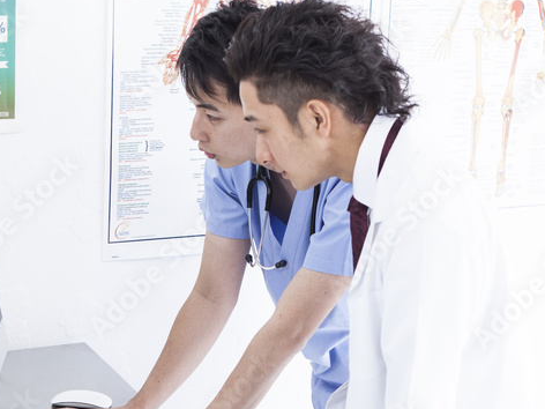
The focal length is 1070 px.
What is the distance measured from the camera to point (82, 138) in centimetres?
231

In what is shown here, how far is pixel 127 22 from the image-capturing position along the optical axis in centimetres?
231

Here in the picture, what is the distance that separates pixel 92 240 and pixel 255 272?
43cm

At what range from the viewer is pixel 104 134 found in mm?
2331

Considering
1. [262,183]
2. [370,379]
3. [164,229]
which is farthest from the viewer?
[164,229]

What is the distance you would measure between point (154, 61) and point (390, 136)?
0.91 meters

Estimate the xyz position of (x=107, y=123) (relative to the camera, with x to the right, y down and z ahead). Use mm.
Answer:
(-355, -175, 2328)

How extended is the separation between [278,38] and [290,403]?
4.31 ft

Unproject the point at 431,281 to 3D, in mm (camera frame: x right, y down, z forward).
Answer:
(213, 103, 1437)

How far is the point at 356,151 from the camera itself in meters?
1.64

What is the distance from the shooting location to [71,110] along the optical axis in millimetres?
2284

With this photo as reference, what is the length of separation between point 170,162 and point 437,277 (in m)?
1.10

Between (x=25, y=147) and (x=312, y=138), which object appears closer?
(x=312, y=138)

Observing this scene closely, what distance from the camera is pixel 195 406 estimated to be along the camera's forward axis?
255 cm

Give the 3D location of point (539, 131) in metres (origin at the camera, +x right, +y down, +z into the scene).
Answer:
(0.72, -0.20, 2.89)

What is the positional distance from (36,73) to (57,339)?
23.1 inches

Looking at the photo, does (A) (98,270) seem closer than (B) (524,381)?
No

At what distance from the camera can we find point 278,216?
210 centimetres

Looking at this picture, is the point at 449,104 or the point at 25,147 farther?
the point at 449,104

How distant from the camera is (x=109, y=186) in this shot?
2357mm

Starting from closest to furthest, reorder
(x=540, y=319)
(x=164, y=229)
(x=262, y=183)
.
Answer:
(x=262, y=183), (x=164, y=229), (x=540, y=319)

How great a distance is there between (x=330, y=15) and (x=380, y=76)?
0.43 feet

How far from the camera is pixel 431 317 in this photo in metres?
1.43
